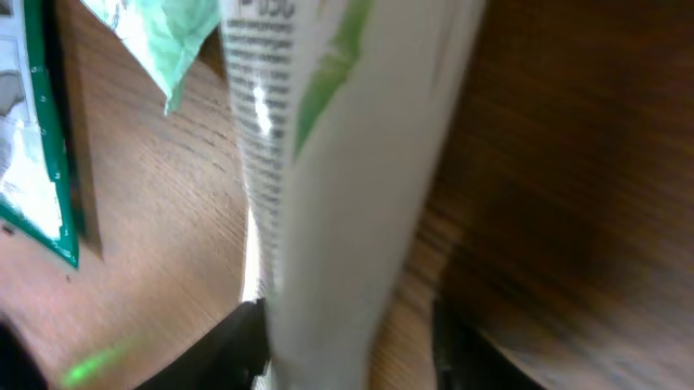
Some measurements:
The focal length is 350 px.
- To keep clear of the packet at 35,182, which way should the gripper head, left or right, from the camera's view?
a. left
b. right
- b
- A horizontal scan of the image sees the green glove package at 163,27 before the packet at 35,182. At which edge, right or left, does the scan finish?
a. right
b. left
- b
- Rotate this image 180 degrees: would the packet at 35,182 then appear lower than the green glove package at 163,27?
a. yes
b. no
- b
